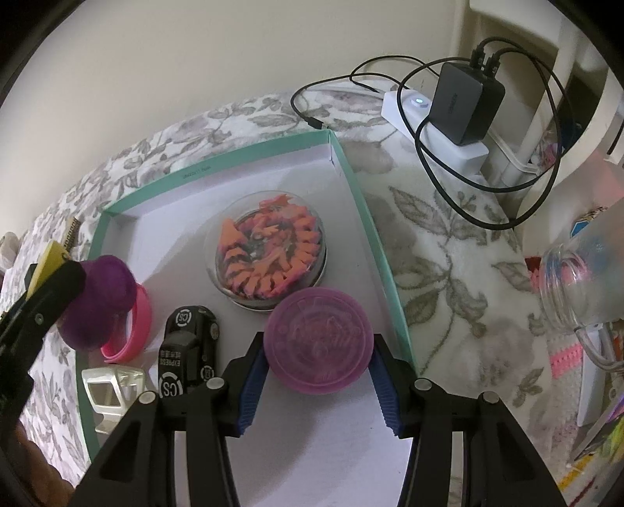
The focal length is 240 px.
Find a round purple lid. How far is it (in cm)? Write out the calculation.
Pixel: (319, 331)
Endpoints: (269, 365), (366, 316)
Apparent size = √((366 - 269)² + (365 - 316)²) = 109 px
Real size ≈ 4.8 cm
Distance from the camera = focal length · real size / apparent size = 240 · 4.8 / 109 = 10.6 cm
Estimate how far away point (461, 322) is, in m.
0.13
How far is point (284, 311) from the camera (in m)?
0.11
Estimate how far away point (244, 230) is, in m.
0.13
